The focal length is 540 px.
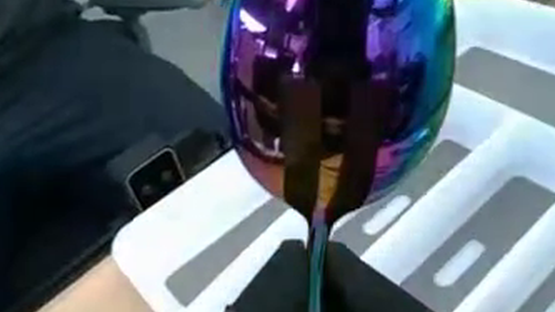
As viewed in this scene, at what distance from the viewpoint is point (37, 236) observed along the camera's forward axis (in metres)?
0.644

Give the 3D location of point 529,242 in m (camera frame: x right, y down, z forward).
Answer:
(0.151, 0.052, 0.328)

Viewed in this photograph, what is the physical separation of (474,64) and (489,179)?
5.47 inches

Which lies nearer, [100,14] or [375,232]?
[375,232]

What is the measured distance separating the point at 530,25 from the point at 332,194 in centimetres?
41.6

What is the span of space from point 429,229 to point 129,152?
0.219 m

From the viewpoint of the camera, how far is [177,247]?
1.213ft

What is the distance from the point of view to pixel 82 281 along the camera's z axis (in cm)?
38.3

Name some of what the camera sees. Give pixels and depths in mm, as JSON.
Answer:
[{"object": "iridescent spoon", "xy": [337, 34], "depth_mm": 88}]

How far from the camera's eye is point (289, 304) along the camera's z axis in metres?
0.076

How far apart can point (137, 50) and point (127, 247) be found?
51.1 cm

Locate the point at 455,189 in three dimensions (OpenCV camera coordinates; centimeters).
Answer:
(11.8, 2.2, 36.2)

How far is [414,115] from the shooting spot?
94 mm

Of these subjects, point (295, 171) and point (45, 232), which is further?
point (45, 232)

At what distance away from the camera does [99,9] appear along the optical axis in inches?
37.78

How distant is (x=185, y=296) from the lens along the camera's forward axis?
353 mm

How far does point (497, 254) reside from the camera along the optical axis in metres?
0.340

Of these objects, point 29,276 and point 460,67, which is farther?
point 29,276
